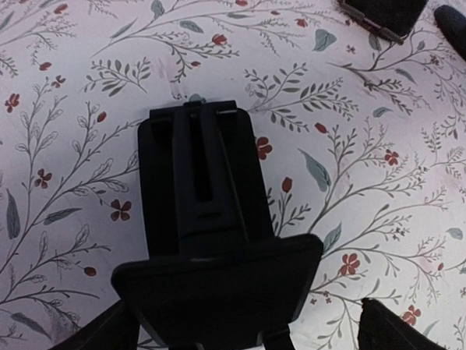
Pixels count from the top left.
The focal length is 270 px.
If we cropped this photo down to only its right half, would the phone @ (388, 19) still be in it?
Answer: yes
Sliding the stand @ (449, 17) straight sideways out of the frame, which way is the longer trip, right or left?
Answer: left
